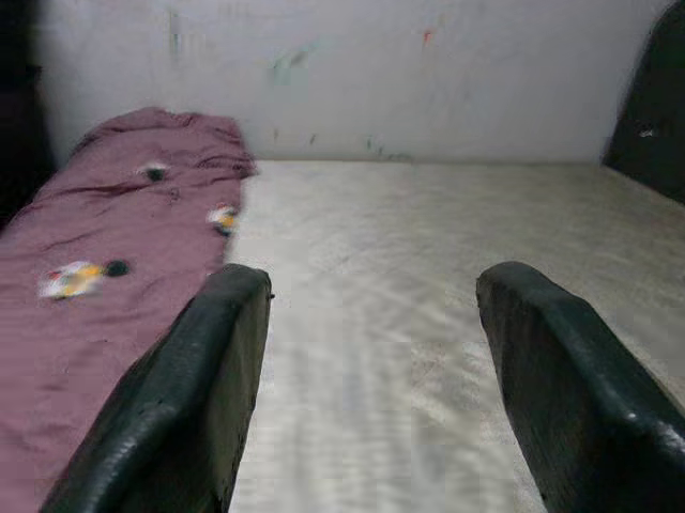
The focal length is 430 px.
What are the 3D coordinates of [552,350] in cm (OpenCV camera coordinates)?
(3.4, 1.6, 7.0)

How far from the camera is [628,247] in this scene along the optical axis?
1007 millimetres

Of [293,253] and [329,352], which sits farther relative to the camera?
[293,253]

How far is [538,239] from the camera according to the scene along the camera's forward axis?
39.83 inches

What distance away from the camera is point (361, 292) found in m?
0.802

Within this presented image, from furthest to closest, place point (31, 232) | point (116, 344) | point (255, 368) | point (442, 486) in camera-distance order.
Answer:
point (31, 232), point (116, 344), point (442, 486), point (255, 368)

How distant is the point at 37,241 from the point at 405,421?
2.568 feet

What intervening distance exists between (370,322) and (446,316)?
0.441 ft

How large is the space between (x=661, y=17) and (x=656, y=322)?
104.2cm

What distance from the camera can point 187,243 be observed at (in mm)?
877

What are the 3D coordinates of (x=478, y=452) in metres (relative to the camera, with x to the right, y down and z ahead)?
(0.164, 0.244, 0.533)

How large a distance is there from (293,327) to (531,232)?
64.7 centimetres

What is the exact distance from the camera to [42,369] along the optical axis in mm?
590

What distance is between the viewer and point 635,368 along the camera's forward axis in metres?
0.062

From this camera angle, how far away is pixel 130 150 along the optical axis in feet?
3.728

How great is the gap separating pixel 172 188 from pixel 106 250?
263 millimetres

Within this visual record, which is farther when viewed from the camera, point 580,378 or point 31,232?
point 31,232

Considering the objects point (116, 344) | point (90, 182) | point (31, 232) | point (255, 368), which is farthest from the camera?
point (90, 182)

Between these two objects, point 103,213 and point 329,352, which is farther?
point 103,213

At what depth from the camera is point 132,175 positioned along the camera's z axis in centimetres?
106.4

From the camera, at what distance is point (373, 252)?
92.3 centimetres

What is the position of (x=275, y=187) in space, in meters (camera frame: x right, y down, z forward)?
(-0.189, -0.180, 1.198)

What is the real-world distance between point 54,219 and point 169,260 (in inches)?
12.45
